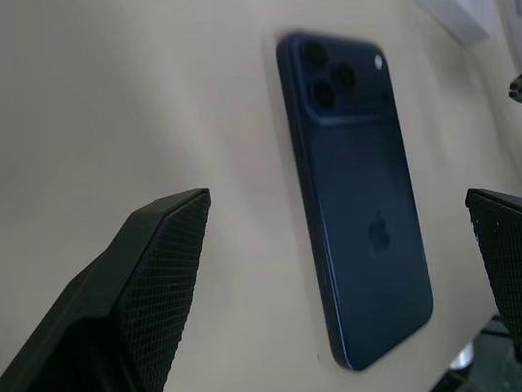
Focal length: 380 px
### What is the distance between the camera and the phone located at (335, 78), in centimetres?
Roughly 19.6cm from the viewpoint.

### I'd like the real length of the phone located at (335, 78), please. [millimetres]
I make the phone located at (335, 78) about 167mm.

